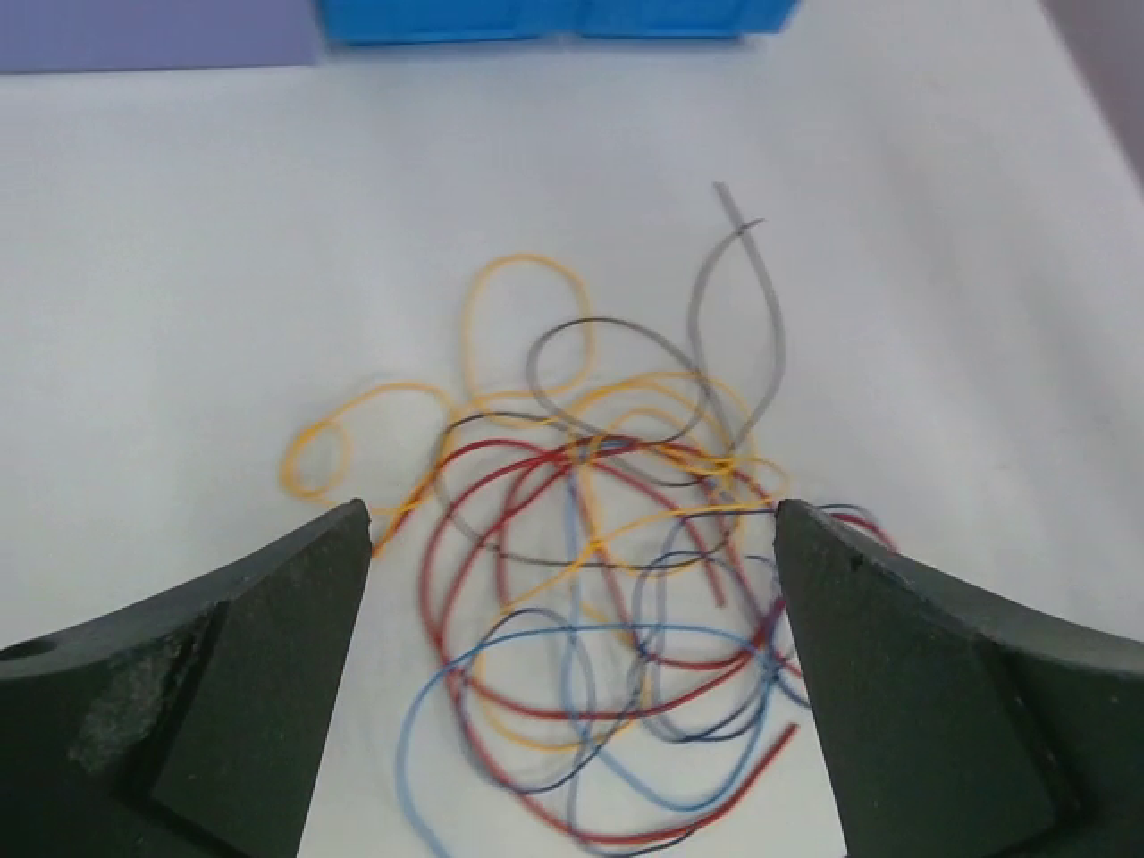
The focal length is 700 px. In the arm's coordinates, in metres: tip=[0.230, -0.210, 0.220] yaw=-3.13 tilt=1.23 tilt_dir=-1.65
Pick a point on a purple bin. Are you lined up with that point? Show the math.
Purple bin: at (45, 34)
Spot straight below the gripper: (464, 608)
Offset right in the image: about -0.226 m
Offset up in the image: about 0.273 m
Image right, in the arm's axes = (cos(yaw), sin(yaw)) = (cos(-3.13), sin(-3.13)) = (-1.000, -0.012)
Image up, in the arm's axes = (-sin(yaw), cos(yaw)) = (0.012, -1.000)
Move = offset right * image right + offset up * image up = -0.226 * (-1.000, -0.012) + 0.273 * (0.012, -1.000) = (0.229, -0.270) m
Target = tip + move = (0.230, -0.210) + (0.229, -0.270) = (0.459, -0.480) m
Distance to move = sqrt(0.229^2 + (-0.270)^2) = 0.354 m
Lined up (within 0.02 m)? 0.354 >= 0.02, so no
